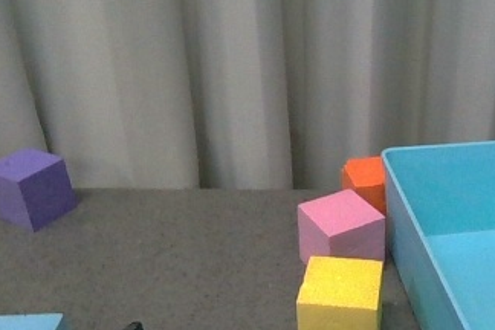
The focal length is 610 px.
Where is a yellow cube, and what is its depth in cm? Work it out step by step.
Location: (339, 298)
Opposite edges: (296, 309), (380, 315)
Size in the image = √((380 - 296)² + (315 - 309)²) = 84 px
True size ≈ 5.9 cm
Distance = focal length × true size / size in the image = 610 × 5.9 / 84 = 42.8 cm
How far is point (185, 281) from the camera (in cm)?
55.3
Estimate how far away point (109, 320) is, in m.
0.508
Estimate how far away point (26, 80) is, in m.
0.654
